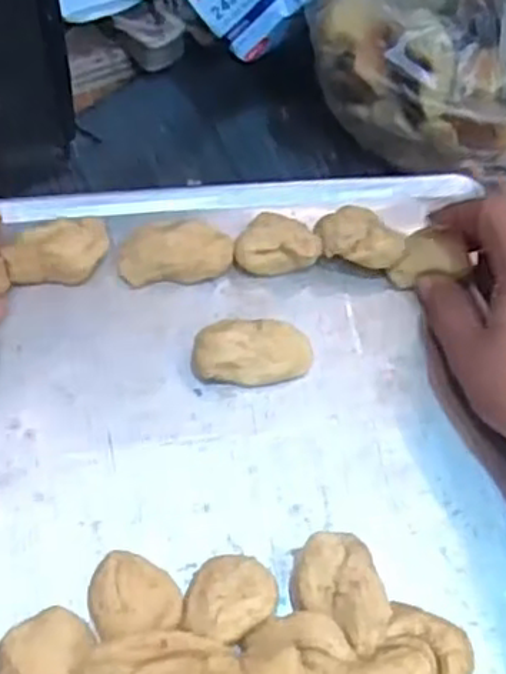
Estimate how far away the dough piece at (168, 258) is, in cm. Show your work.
Edge pixels: (117, 255), (234, 247)
Real size ~ 5.7 cm
Size in the image = sqrt((234 - 117)**2 + (255 - 247)**2) = 117 px
Focal length ~ 880 px
Distance from the camera = focal length * real size / size in the image = 880 * 5.7 / 117 = 42.9 cm
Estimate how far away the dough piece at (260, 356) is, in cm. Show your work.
Edge pixels: (192, 353), (313, 353)
Real size ~ 5.6 cm
Size in the image = 313 - 192 = 121 px
Distance from the camera = focal length * real size / size in the image = 880 * 5.6 / 121 = 40.7 cm
